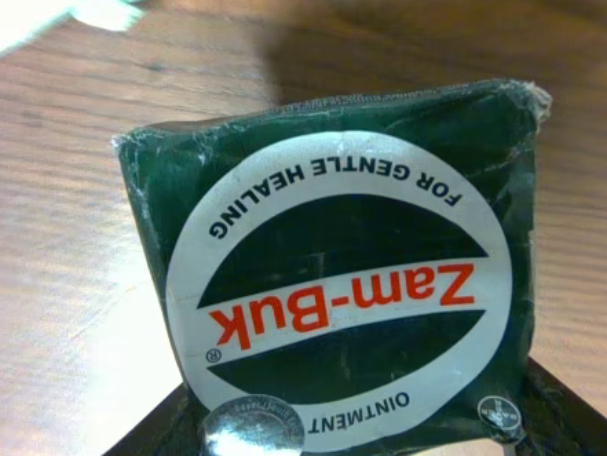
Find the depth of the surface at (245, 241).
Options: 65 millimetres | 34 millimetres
65 millimetres
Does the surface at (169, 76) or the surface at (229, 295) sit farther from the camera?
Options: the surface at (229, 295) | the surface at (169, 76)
the surface at (169, 76)
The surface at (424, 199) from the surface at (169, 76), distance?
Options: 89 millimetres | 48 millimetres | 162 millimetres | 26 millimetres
89 millimetres
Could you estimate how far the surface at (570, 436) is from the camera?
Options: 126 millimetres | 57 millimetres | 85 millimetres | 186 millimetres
57 millimetres
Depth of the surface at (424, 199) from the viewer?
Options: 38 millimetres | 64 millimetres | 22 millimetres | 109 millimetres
64 millimetres
